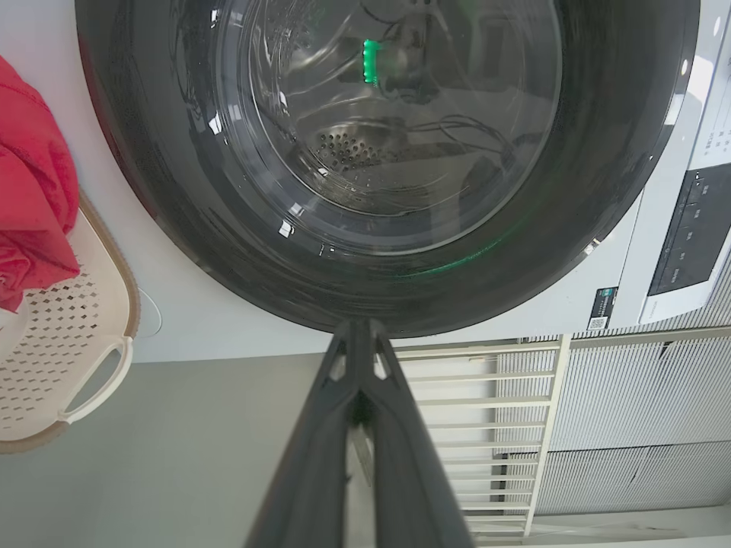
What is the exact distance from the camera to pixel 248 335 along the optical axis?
0.501 metres

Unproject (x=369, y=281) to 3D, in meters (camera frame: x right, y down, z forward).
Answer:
(0.006, 0.010, 0.465)

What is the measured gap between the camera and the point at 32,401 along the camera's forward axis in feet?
1.258

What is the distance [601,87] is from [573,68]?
0.029 metres

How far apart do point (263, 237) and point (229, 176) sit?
0.075m

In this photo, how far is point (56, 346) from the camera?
1.491ft

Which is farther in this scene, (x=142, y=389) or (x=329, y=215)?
(x=142, y=389)

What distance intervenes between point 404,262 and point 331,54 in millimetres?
237

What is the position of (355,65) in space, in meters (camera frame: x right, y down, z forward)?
(-0.009, -0.212, 0.383)

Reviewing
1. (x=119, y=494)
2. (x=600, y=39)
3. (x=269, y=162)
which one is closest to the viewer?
(x=600, y=39)

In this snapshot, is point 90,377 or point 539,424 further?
point 539,424

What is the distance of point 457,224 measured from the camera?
432 millimetres

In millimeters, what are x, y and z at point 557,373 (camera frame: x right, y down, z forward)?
(849, 440, 1594)

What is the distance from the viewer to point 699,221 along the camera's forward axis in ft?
1.299

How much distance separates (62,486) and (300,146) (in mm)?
563

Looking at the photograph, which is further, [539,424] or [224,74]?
[539,424]

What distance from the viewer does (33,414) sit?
1.198ft

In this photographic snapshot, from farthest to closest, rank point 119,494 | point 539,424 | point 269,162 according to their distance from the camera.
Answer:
point 539,424, point 119,494, point 269,162

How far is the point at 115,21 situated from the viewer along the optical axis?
300 millimetres

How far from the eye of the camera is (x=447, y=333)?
45.8cm

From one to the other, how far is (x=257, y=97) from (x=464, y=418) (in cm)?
186.6

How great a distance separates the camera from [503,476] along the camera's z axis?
200.9 centimetres

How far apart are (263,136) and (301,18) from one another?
118 mm
